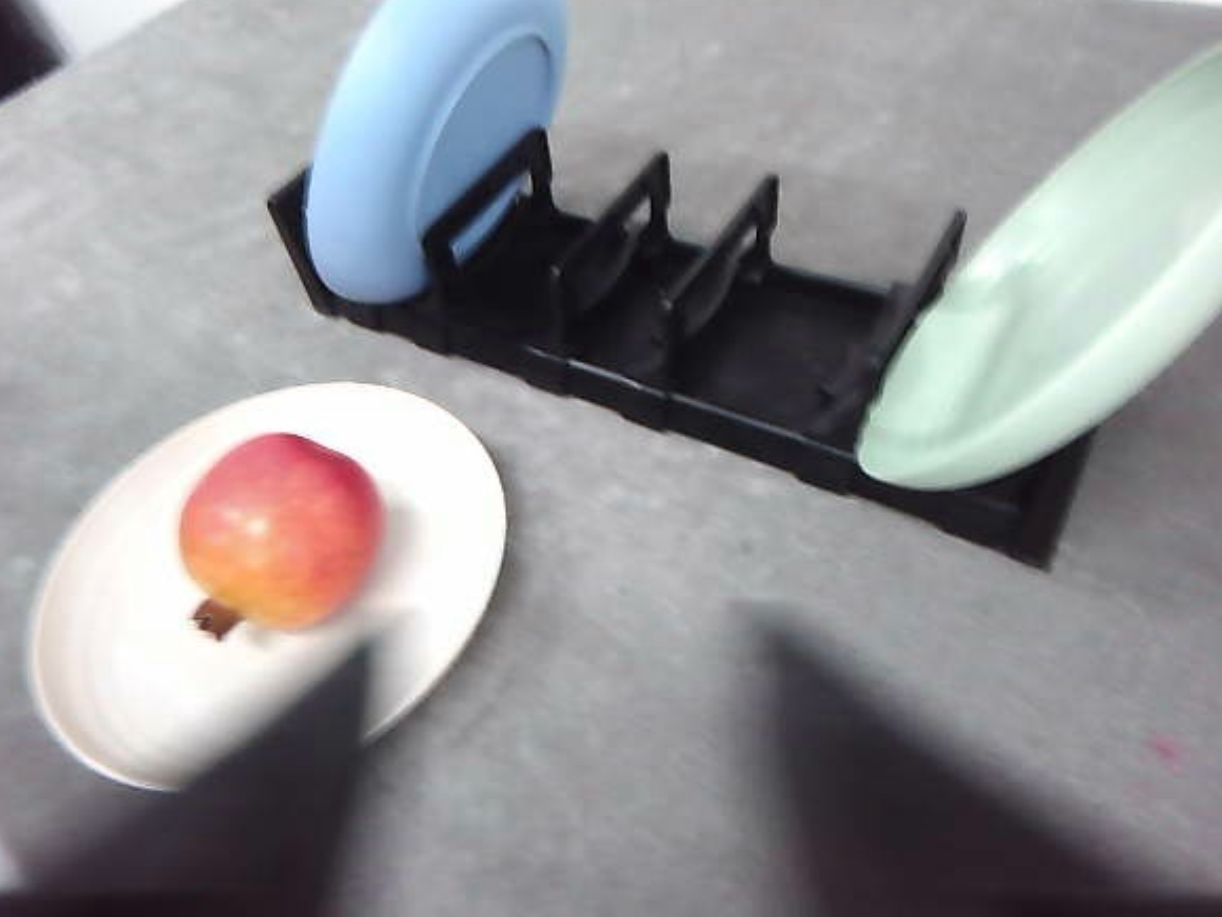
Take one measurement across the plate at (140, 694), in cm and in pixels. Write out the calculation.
Actual span ≈ 20.3 cm
Opposite edges: (28, 641), (505, 515)
Apparent span = √((505 − 28)² + (641 − 515)²) = 493 px
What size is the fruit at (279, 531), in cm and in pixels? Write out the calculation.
Actual span ≈ 7.8 cm
Opposite edges: (179, 544), (382, 518)
Apparent span = √((382 − 179)² + (544 − 518)²) = 205 px
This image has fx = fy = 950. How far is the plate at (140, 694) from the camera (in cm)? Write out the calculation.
Distance from the camera = focal length × actual span / apparent span = 950 × 20.3 / 493 = 39.1 cm
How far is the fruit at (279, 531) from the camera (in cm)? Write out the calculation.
Distance from the camera = focal length × actual span / apparent span = 950 × 7.8 / 205 = 36.1 cm
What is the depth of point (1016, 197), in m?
0.534
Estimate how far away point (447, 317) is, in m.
0.499
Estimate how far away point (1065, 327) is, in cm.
36.2
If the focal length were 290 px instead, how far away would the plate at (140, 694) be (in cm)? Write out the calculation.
Distance from the camera = focal length × actual span / apparent span = 290 × 20.3 / 493 = 11.9 cm
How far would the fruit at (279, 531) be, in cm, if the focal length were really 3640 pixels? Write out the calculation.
Distance from the camera = focal length × actual span / apparent span = 3640 × 7.8 / 205 = 138.5 cm
